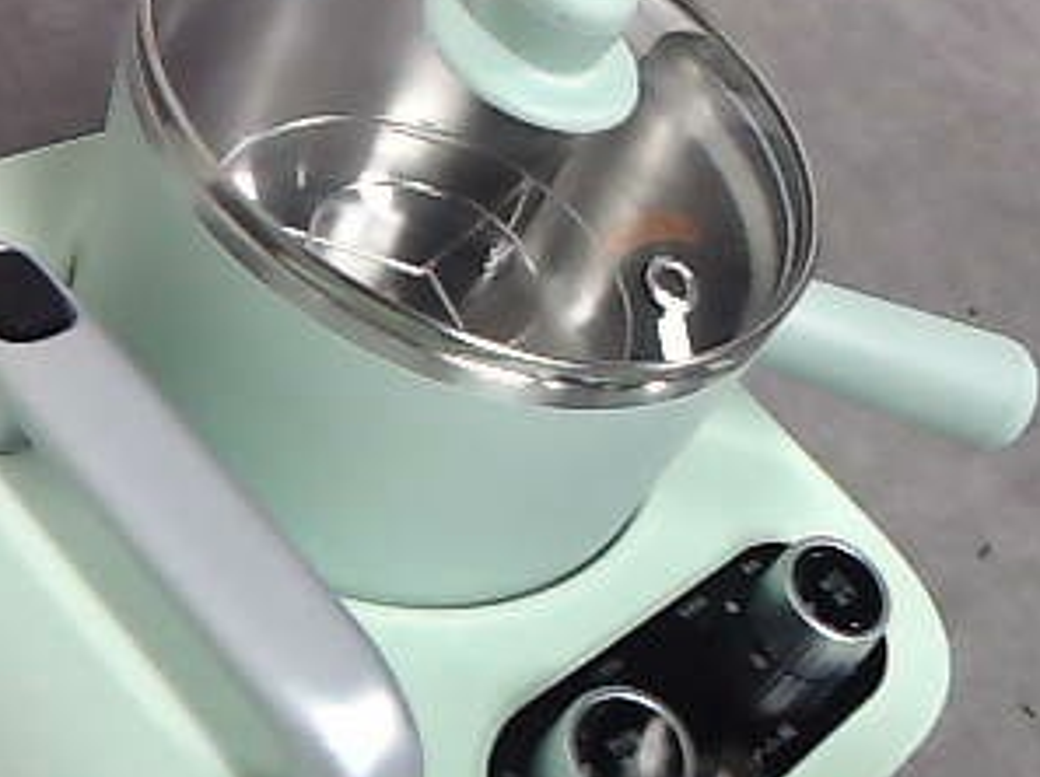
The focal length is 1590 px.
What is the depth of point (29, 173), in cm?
40.2
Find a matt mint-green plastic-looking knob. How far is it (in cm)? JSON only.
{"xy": [530, 29], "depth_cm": 32.5}
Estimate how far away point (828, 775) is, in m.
0.39
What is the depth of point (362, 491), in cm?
33.5
